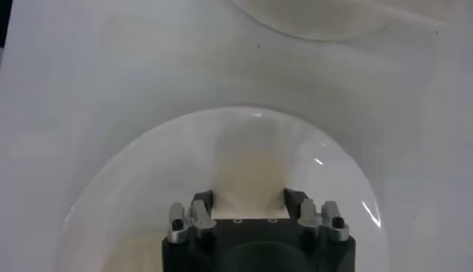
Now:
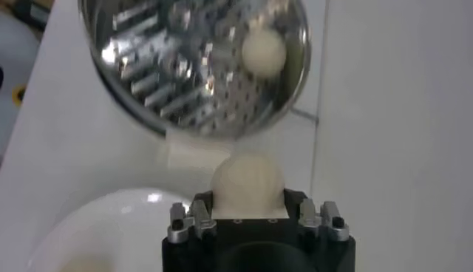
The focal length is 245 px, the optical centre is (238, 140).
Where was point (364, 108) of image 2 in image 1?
out of view
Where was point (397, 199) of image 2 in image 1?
out of view
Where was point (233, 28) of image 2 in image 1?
out of view
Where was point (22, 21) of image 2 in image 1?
out of view
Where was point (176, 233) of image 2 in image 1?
on the gripper
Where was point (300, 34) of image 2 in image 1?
out of view
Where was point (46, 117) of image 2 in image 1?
out of view
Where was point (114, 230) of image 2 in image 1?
[199, 189]
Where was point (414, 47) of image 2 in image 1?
out of view
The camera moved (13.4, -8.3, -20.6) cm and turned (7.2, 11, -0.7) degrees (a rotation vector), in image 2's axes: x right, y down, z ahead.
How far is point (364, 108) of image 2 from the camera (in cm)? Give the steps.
Same point in image 1: out of view, so can't triangulate
Depth by eye ~ 51.8 cm
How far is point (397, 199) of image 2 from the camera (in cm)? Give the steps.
Same point in image 1: out of view, so can't triangulate
Depth by eye ~ 42.2 cm
